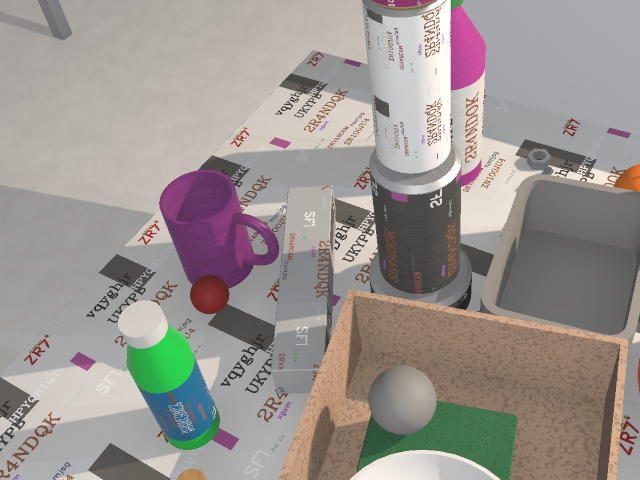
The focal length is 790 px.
### How far off is the can at pixel (418, 224) from whoever took this picture?
Approx. 570 mm.

### distance from the box at pixel (304, 289) to the bin at pixel (569, 258)?
Approx. 232 mm.

### Report the depth value at point (128, 329).
Approx. 514 mm.

### whats closer to the camera the nut at pixel (538, 163) or the box at pixel (304, 289)
The box.

